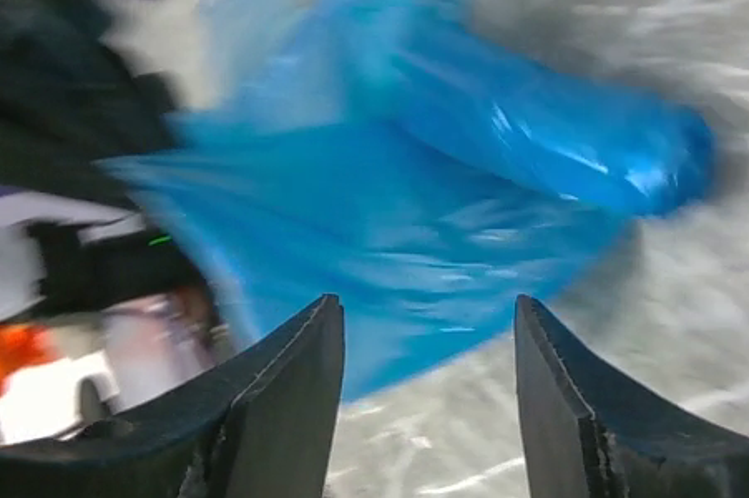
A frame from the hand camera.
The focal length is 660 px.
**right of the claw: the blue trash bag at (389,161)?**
No

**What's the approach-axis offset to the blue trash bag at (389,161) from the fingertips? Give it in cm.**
8.9cm

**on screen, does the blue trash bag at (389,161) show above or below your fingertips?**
Above

